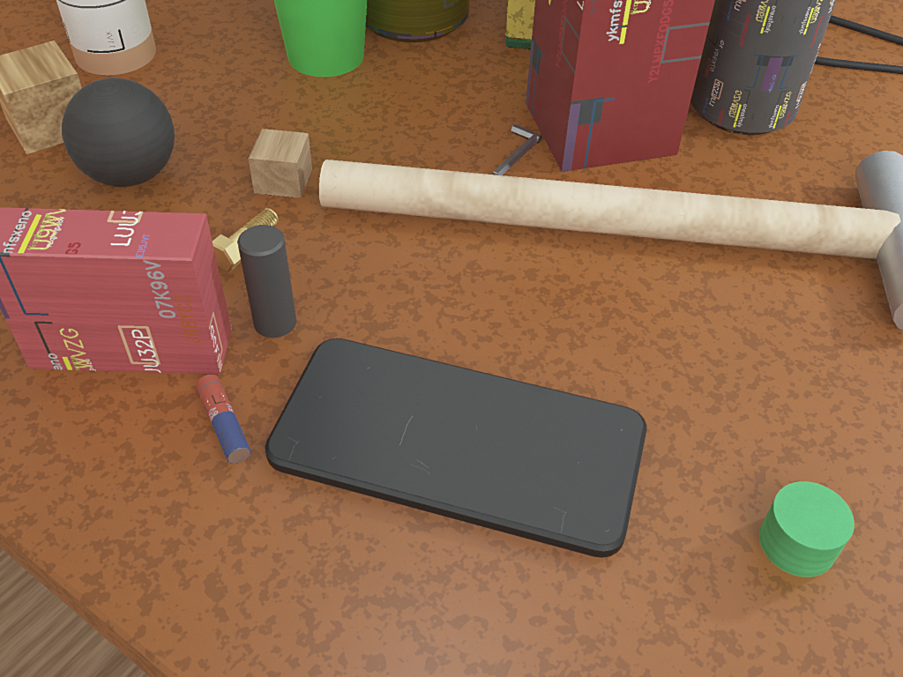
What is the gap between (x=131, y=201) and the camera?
19.99 inches

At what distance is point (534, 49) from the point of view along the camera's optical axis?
541 millimetres

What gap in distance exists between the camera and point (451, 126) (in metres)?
0.559

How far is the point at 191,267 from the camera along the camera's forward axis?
0.377 metres

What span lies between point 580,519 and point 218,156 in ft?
0.992

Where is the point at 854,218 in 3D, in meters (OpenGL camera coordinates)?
(0.202, 0.060, -0.472)

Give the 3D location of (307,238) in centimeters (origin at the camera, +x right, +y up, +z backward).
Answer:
(-7.5, 5.2, -49.1)

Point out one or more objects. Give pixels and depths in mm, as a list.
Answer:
- phone (463,445): 394 mm
- ball (117,132): 475 mm

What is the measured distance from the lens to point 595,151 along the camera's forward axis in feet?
1.727

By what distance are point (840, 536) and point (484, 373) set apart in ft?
0.522

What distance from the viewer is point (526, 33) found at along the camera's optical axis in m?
0.610

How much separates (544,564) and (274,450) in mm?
120

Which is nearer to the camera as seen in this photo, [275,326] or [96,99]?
[275,326]

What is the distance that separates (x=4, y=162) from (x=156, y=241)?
0.677 ft

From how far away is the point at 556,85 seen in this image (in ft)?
1.688

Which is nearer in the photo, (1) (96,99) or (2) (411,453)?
(2) (411,453)

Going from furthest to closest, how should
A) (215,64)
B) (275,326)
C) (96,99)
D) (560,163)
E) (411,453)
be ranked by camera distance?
(215,64), (560,163), (96,99), (275,326), (411,453)

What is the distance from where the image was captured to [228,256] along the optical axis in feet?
1.519
